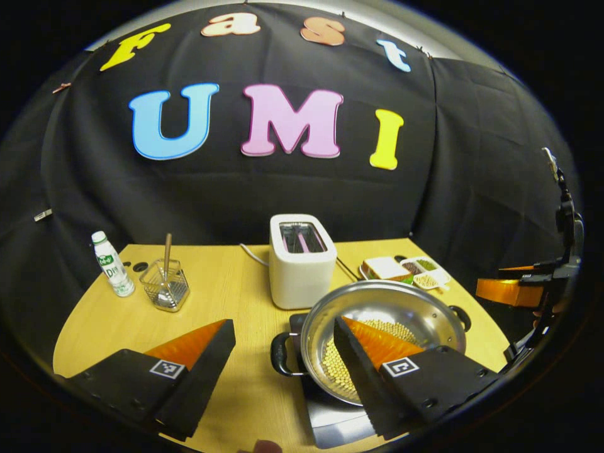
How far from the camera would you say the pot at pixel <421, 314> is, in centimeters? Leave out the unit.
30.1
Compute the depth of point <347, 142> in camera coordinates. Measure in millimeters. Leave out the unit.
711
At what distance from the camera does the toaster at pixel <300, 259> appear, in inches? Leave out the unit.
14.3
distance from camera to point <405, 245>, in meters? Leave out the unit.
0.728
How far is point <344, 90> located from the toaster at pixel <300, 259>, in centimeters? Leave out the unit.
71.6
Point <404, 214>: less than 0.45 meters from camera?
no
